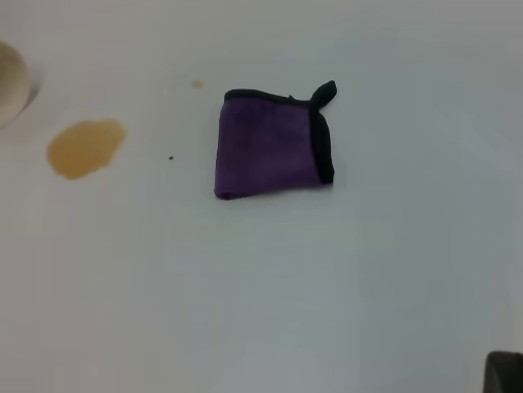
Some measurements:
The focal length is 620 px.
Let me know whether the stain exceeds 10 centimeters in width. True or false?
false

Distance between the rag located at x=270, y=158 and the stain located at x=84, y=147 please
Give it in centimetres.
18 centimeters

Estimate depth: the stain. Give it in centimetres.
59 centimeters

